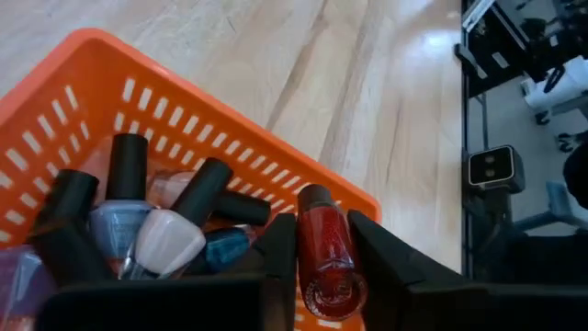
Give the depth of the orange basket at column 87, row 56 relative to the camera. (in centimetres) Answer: 10.5 cm.
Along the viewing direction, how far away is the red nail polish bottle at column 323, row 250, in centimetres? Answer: 7.7 cm.
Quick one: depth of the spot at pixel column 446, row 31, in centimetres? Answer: 44.4 cm.
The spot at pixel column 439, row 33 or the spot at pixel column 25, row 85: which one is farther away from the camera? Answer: The spot at pixel column 439, row 33.
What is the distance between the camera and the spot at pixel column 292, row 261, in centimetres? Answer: 6.7 cm.
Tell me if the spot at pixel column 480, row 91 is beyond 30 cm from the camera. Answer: Yep.
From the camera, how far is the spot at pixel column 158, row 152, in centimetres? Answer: 14.8 cm.
